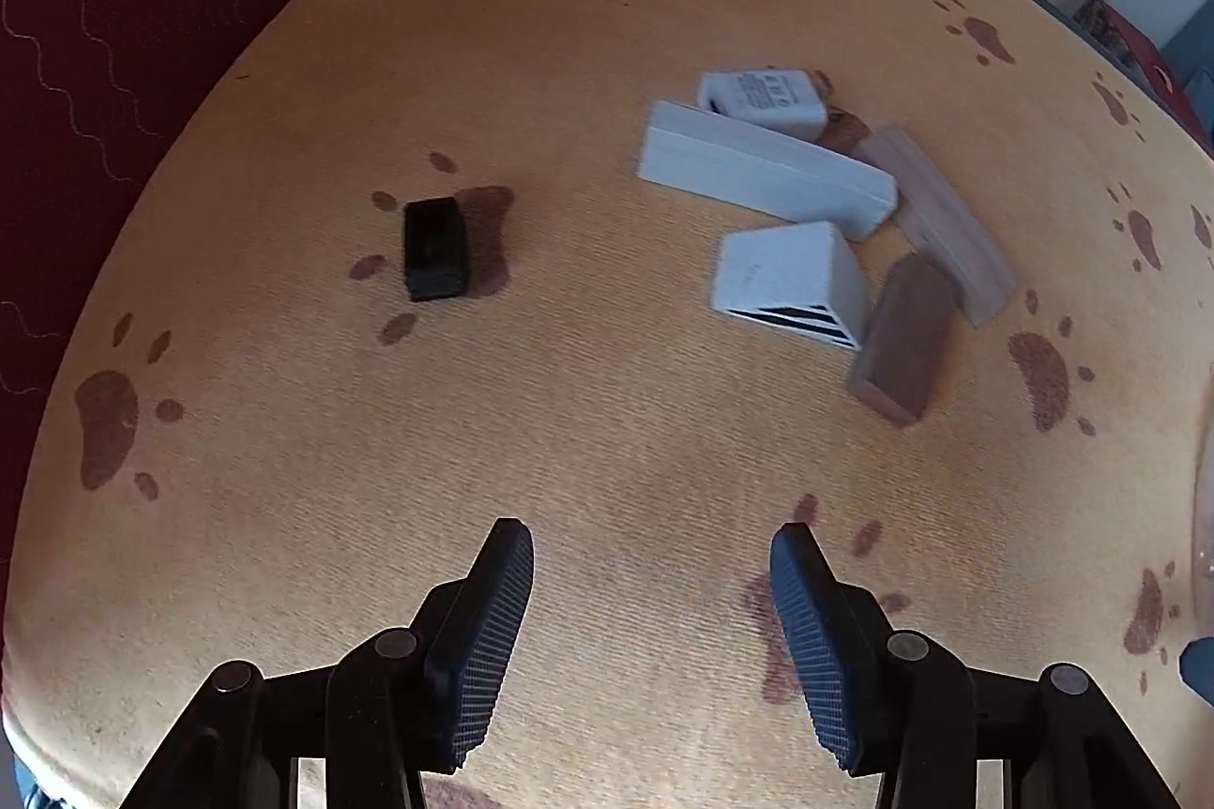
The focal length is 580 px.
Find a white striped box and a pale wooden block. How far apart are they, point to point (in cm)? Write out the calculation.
White striped box: at (788, 284), depth ≈ 17.9 cm
Pale wooden block: at (938, 217), depth ≈ 20.6 cm
Gap across the image ≈ 8.1 cm
Depth gap = 20.6 - 17.9 = 2.7 cm
Straight-line distance = sqrt(gap across the image^2 + depth gap^2) = sqrt(8.1^2 + 2.7^2) = 8.5 cm
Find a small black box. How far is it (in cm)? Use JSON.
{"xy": [433, 247], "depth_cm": 16.1}
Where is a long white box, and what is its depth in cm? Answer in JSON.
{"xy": [765, 170], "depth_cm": 18.4}
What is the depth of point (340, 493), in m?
0.157
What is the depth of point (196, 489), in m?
0.147
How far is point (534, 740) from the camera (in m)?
0.148
